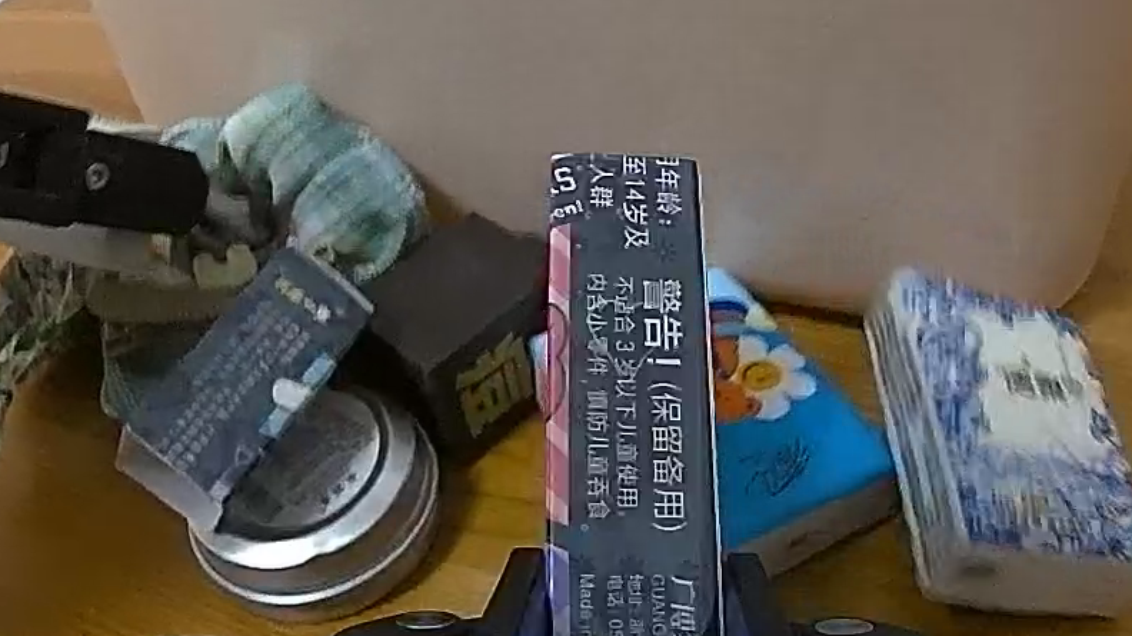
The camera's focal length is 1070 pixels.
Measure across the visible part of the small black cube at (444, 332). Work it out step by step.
Real span: about 5.0 cm
Opposite edges: (435, 447), (454, 221)
Apparent span = sqrt((454 - 435)^2 + (447 - 221)^2) = 227 px
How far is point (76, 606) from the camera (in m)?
0.206
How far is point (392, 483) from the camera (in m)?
0.200
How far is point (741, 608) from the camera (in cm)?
11.3
